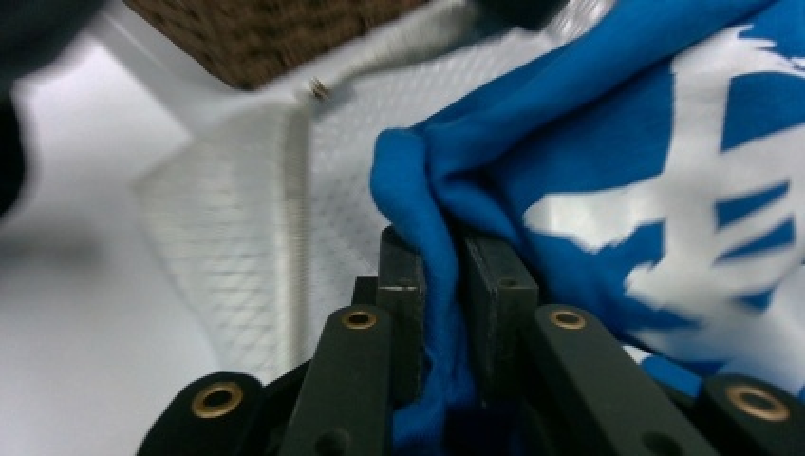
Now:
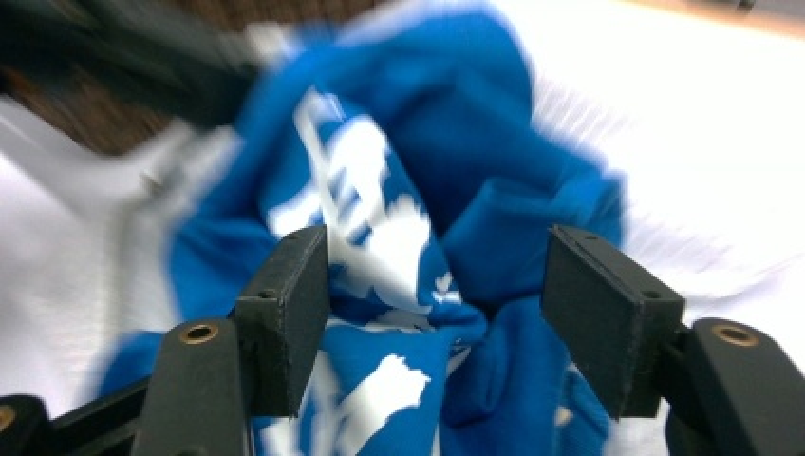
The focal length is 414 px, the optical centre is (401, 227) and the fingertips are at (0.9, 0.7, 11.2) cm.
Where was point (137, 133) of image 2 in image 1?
[271, 67]
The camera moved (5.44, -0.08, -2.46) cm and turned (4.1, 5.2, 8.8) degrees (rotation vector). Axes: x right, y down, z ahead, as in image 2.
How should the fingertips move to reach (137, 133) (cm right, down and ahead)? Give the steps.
Same point in image 1: (271, 67)
Lens distortion: small
Without the rotation = (271, 67) rotated by (-4.1, -5.2, -8.8) degrees = (211, 120)
Shift in x = 211 - 137 = 74 px
Pixels from centre = 211 - 401 = -190 px
Depth = (focal length · move right - pixels from centre · move ahead) / shift = (414 · 5.44 - (-190) · (-2.46)) / 74 = (2252.16 - 467.4) / 74 = 1784.76 / 74 = 24.1 cm
Right of the camera = (x - centre x) · depth / focal length = (137 - 401) · 24.1 / 414 = -15.4 cm
Down from the camera = (y - centre y) · depth / focal length = (133 - 227) · 24.1 / 414 = -5.5 cm
Offset = (right, down, depth) - fingertips = (-15.4, -5.5, 24.1) - (0.9, 0.7, 11.2) = (-16.3, -6.2, 12.9) cm
Would closing now pinch that exact spot? no
